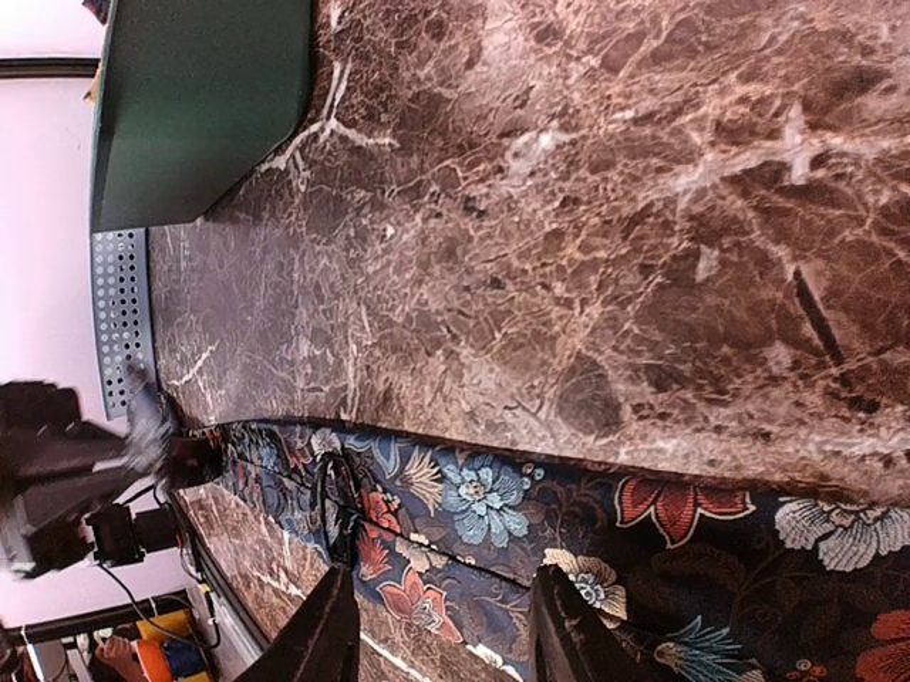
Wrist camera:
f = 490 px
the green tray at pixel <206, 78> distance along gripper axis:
0.104 meters
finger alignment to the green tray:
left 0.083 meters / up 0.110 meters
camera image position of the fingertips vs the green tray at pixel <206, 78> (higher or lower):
lower
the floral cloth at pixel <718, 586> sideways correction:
right 0.051 meters
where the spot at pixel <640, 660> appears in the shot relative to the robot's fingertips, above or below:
below
